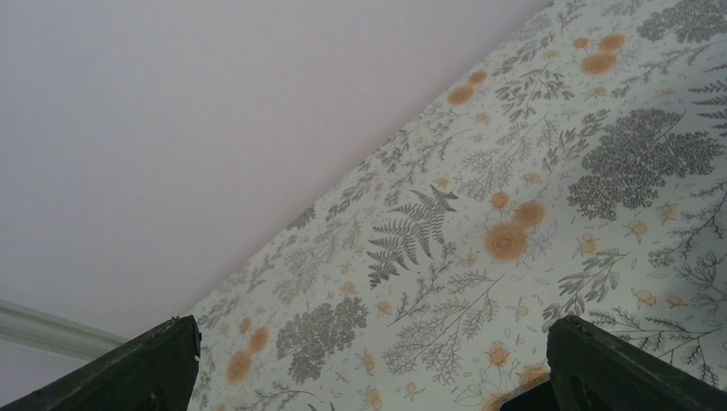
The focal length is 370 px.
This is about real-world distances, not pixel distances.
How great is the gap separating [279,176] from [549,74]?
405 mm

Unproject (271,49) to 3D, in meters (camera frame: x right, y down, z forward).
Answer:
(-0.113, -0.187, 0.444)

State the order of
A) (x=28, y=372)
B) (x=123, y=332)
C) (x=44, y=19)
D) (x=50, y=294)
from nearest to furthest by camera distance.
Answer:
(x=44, y=19)
(x=28, y=372)
(x=50, y=294)
(x=123, y=332)

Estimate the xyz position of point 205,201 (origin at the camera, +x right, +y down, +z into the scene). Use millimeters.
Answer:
(-221, -4, 511)

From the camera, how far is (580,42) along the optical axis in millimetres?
511

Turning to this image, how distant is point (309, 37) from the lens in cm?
45.7

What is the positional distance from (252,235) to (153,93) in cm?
24.9

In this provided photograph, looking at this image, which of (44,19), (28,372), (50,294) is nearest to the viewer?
(44,19)

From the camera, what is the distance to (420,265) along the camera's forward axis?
433 millimetres

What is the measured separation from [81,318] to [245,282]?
0.750 feet

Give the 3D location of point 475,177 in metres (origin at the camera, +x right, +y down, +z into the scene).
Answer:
(0.139, -0.034, 0.467)

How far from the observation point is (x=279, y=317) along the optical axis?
1.605 ft

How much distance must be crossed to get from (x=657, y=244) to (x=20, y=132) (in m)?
0.626

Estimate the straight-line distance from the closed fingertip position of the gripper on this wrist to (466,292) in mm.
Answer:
318

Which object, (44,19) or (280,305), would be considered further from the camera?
(280,305)

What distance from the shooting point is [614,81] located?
1.474ft

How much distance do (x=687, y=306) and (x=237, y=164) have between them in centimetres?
50.1

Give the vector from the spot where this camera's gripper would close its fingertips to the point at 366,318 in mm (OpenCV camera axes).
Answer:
(0, 96, 332)

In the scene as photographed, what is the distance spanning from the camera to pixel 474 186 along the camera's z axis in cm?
45.9

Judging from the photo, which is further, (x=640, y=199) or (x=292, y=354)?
(x=292, y=354)

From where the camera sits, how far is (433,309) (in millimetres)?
396

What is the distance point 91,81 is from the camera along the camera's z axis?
378 mm

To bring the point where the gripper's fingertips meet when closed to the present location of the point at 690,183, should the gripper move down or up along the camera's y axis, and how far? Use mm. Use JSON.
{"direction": "up", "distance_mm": 54}

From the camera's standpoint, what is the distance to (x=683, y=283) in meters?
0.305

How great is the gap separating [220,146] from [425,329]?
1.105ft

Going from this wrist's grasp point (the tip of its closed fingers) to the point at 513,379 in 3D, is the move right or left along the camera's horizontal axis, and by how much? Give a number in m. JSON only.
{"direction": "right", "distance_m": 0.129}

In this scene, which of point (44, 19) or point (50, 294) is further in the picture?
point (50, 294)
